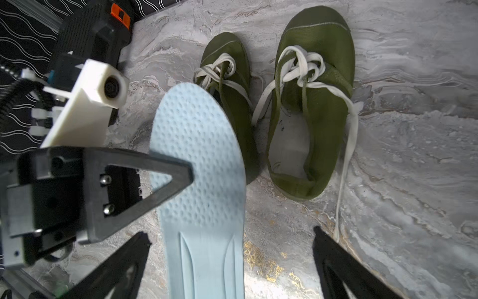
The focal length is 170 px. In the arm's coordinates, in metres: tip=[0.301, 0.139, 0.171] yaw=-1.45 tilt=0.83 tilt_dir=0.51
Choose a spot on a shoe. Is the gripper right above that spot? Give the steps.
Shoe: pixel (310, 124)
Going straight down, the gripper lands at: (275, 217)
Gap right in the picture ≈ 0.057 m
Gap up in the picture ≈ 0.105 m
Picture right, in the arm's axes = (cos(yaw), sin(yaw)) = (cos(-1.45), sin(-1.45)) = (0.121, -0.993)
Picture up, in the arm's axes = (-sin(yaw), cos(yaw)) = (0.993, 0.121)
Move = gap right × picture right + gap up × picture up = 0.057 × (0.121, -0.993) + 0.105 × (0.993, 0.121) = (0.111, -0.044) m
Target = tip + move = (0.301, 0.139) + (0.111, -0.044) = (0.412, 0.095) m
Length of the move = √(0.111² + (-0.044)²) = 0.119 m
Lined up (within 0.02 m)? 0.119 ≥ 0.02, so no
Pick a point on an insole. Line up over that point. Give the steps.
Insole: pixel (199, 155)
Going straight down, the gripper lands at: (275, 217)
Gap right in the picture ≈ -0.035 m
Gap up in the picture ≈ 0.053 m
Picture right, in the arm's axes = (cos(yaw), sin(yaw)) = (cos(-1.45), sin(-1.45)) = (0.121, -0.993)
Picture up, in the arm's axes = (-sin(yaw), cos(yaw)) = (0.993, 0.121)
Move = gap right × picture right + gap up × picture up = -0.035 × (0.121, -0.993) + 0.053 × (0.993, 0.121) = (0.048, 0.041) m
Target = tip + move = (0.301, 0.139) + (0.048, 0.041) = (0.349, 0.180) m
Length of the move = √(0.048² + 0.041²) = 0.063 m
Lined up already (within 0.02 m)? 0.063 ≥ 0.02, so no
